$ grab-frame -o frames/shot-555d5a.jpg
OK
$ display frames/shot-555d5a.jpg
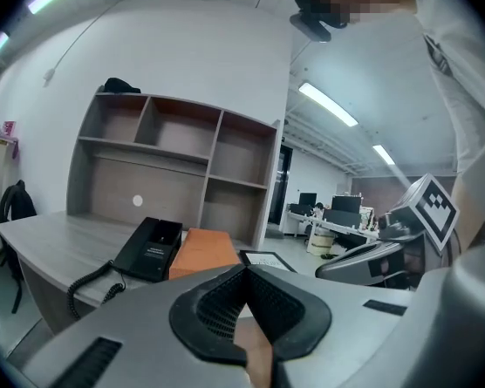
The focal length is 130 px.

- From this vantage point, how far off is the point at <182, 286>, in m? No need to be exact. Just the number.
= 0.06
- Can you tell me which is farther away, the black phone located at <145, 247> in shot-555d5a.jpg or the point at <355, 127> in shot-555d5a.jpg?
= point at <355, 127> in shot-555d5a.jpg
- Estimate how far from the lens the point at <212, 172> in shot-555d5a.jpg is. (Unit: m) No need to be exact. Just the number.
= 0.61
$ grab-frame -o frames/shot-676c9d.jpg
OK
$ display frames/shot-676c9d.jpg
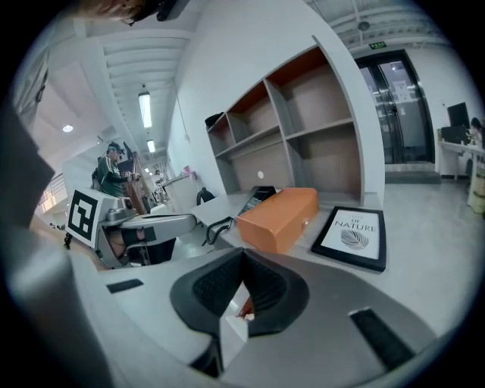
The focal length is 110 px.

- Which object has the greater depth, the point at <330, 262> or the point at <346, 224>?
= point at <346, 224>
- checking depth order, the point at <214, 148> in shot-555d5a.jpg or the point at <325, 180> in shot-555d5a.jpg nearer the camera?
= point at <214, 148> in shot-555d5a.jpg
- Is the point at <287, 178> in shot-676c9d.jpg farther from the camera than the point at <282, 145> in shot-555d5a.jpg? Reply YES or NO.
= NO.
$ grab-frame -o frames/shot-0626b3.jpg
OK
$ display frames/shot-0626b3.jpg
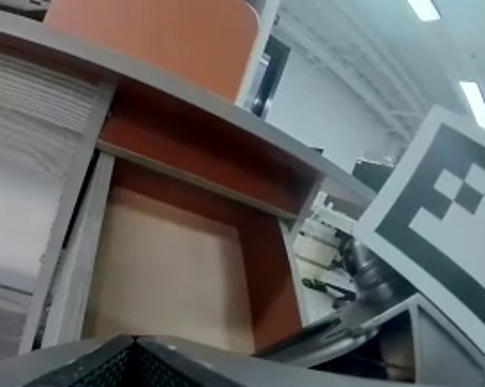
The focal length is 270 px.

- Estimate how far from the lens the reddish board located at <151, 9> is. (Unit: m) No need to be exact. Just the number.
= 0.15
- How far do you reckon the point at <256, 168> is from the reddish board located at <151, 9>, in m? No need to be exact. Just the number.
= 0.16
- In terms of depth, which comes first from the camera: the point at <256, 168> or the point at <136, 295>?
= point at <136, 295>
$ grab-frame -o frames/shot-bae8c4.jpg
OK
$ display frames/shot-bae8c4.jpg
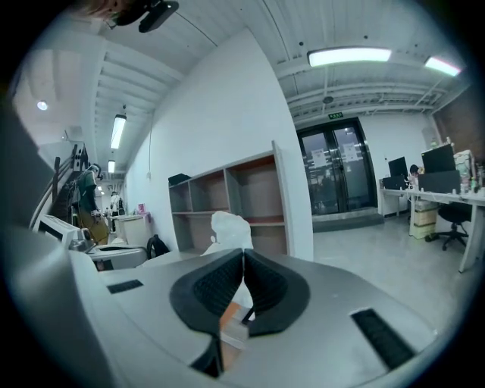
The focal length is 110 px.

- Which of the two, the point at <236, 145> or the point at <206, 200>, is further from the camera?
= point at <206, 200>
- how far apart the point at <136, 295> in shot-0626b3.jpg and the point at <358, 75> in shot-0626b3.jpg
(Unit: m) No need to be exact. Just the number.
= 4.66
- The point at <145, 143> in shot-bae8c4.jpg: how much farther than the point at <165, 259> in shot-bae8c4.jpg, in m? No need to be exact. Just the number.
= 0.95
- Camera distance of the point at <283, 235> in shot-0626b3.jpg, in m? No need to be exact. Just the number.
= 0.28
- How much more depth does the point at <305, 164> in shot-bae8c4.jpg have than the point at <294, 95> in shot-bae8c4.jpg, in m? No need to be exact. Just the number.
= 1.09
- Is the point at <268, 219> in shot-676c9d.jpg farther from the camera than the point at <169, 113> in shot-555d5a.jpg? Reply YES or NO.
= NO.
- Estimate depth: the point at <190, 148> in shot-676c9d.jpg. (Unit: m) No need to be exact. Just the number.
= 1.65
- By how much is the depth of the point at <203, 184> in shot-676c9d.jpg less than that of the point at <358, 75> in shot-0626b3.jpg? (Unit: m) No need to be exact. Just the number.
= 2.38
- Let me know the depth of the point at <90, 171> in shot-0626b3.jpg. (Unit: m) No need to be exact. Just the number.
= 0.17
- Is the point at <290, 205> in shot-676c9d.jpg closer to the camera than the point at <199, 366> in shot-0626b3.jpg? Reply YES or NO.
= NO.
